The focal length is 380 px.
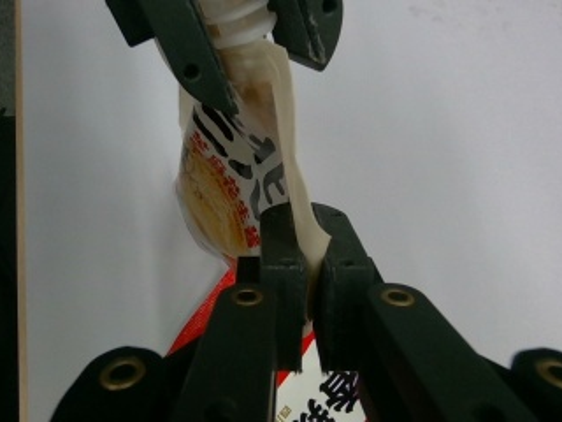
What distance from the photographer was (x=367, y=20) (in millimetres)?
329

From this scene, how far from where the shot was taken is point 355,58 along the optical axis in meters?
0.313

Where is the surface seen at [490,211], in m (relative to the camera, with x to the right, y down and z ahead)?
(0.160, 0.001, 0.295)

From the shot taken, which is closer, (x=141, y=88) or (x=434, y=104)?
(x=141, y=88)

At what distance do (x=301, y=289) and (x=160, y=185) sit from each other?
19.8 cm

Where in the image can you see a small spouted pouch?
(225, 189)

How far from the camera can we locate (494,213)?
0.296 meters

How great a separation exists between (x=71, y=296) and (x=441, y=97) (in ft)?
1.018

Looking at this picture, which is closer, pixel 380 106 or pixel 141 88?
pixel 141 88

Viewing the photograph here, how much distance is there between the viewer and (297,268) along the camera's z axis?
73 mm

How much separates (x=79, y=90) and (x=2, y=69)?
0.964 meters

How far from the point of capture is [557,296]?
0.938ft

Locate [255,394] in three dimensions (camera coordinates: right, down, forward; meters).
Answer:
(-0.003, 0.022, 0.046)

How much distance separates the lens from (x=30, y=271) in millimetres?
219

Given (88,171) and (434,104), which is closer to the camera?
(88,171)

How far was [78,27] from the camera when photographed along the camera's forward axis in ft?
0.891

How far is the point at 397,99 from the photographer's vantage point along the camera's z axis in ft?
1.017

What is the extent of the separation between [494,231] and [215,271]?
21.0 centimetres
